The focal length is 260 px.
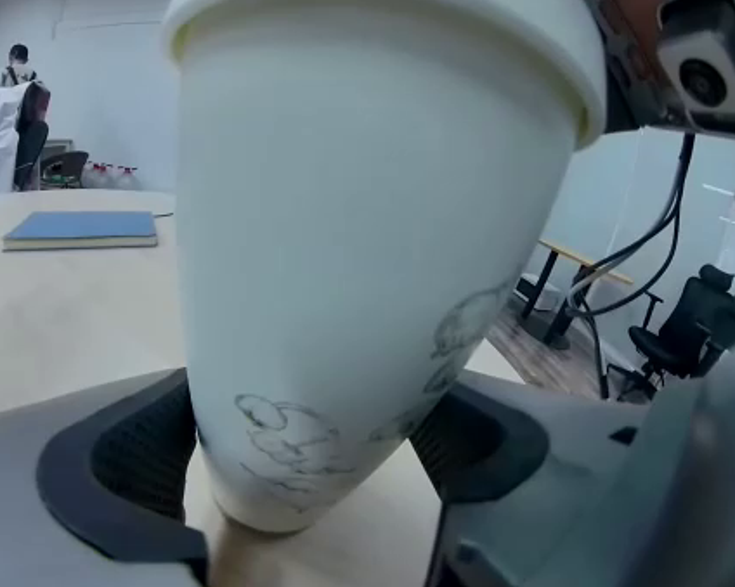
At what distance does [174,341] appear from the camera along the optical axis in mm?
172

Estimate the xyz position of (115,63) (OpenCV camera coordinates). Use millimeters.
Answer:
(-2500, -2341, 1229)

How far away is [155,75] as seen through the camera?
1.481 meters

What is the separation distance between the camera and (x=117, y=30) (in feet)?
3.411

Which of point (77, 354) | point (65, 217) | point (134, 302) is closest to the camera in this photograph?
point (77, 354)

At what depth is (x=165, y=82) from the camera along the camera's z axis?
1560 mm

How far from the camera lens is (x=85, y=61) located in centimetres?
105.1

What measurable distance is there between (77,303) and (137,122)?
306.1cm

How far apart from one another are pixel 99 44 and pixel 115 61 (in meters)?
0.354

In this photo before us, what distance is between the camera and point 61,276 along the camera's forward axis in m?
0.158

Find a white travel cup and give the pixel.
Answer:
[354, 203]

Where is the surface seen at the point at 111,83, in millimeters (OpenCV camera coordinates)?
(-2561, -2126, 1326)

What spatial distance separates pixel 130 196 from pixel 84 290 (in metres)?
0.430

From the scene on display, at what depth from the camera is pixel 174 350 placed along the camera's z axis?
0.541ft

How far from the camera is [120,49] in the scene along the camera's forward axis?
1.175 meters

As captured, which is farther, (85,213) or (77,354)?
(85,213)

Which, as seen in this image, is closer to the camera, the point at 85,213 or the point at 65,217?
the point at 65,217

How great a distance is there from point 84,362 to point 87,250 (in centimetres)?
20.7
